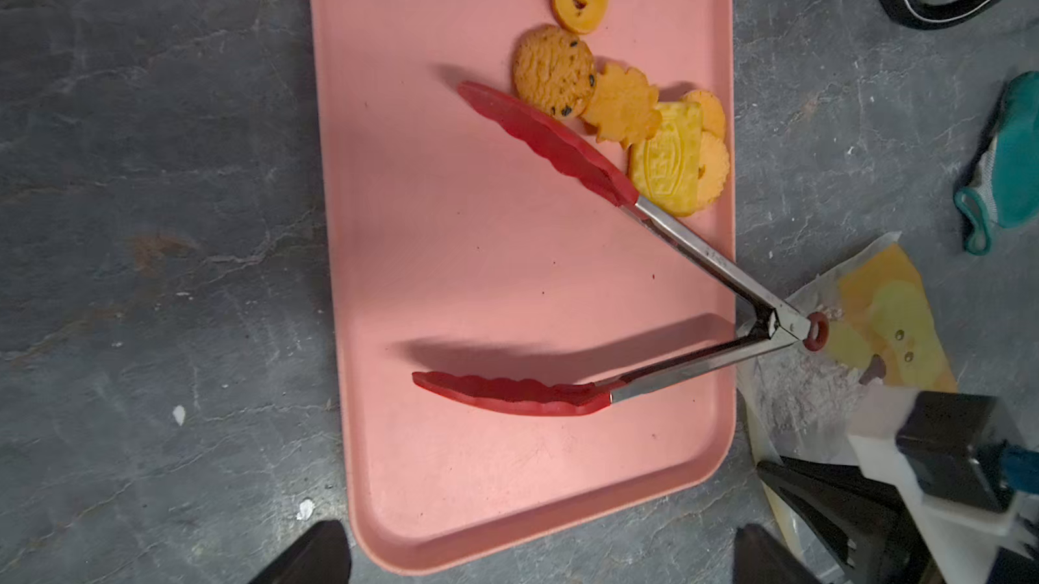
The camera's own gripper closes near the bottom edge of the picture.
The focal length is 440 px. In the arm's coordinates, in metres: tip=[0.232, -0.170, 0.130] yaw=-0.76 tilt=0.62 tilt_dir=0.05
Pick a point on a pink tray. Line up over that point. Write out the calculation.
Pink tray: at (445, 463)
Where the gripper would land: (423, 412)
Offset right in the image ≈ 0.011 m
Offset up in the image ≈ -0.024 m
Image right, in the arm's axes = (cos(yaw), sin(yaw)) = (cos(-0.76), sin(-0.76)) = (0.725, -0.689)
Image up, in the arm's axes = (-sin(yaw), cos(yaw)) = (0.689, 0.725)
Move = offset right × image right + offset up × image up = 0.011 × (0.725, -0.689) + (-0.024) × (0.689, 0.725) = (-0.009, -0.025) m
Target = tip + move = (0.232, -0.170) + (-0.009, -0.025) = (0.223, -0.195) m
Distance to move = √((-0.009)² + (-0.025)²) = 0.027 m
Lined up before moving (within 0.02 m)? 0.027 ≥ 0.02, so no
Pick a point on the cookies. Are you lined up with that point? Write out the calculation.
Cookies: at (555, 71)
Where the gripper would land: (423, 412)
Offset right in the image ≈ 0.060 m
Offset up in the image ≈ 0.148 m
Image right, in the arm's axes = (cos(yaw), sin(yaw)) = (cos(-0.76), sin(-0.76)) = (0.725, -0.689)
Image up, in the arm's axes = (-sin(yaw), cos(yaw)) = (0.689, 0.725)
Move = offset right × image right + offset up × image up = 0.060 × (0.725, -0.689) + 0.148 × (0.689, 0.725) = (0.145, 0.066) m
Target = tip + move = (0.232, -0.170) + (0.145, 0.066) = (0.377, -0.104) m
Distance to move = √(0.145² + 0.066²) = 0.159 m
Lined up (within 0.02 m)? 0.159 ≥ 0.02, so no
